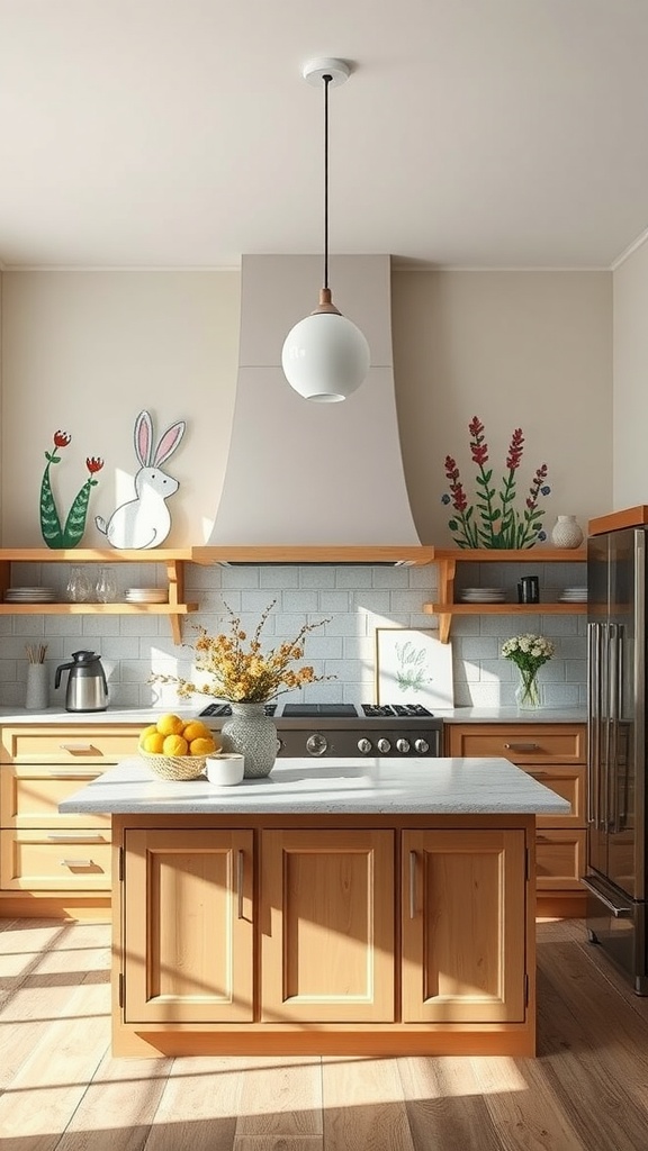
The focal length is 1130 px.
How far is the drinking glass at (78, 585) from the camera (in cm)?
550.0
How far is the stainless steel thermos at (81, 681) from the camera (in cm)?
537.5
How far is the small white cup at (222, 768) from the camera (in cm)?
359.4
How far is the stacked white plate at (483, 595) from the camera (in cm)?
547.7
